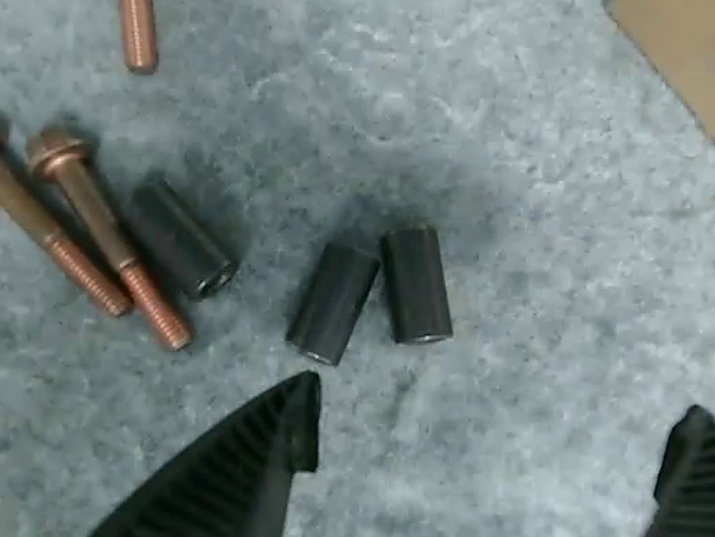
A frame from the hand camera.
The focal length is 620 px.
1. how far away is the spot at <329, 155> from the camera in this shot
200 mm.
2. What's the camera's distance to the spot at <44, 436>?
182 mm.
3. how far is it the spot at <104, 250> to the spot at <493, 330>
119 mm.
